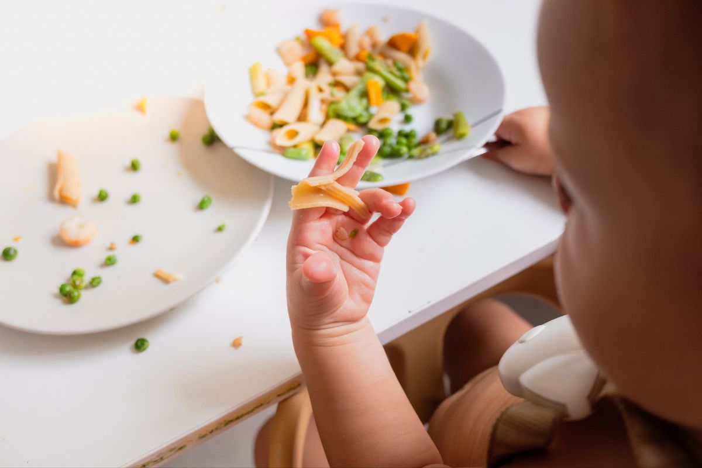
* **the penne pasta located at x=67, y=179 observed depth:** 50.4cm.
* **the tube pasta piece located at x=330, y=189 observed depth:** 44.5cm.
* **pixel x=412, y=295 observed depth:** 48.6cm.
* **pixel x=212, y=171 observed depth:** 52.6cm.
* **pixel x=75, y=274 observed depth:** 46.6cm.
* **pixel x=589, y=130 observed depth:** 27.6cm.
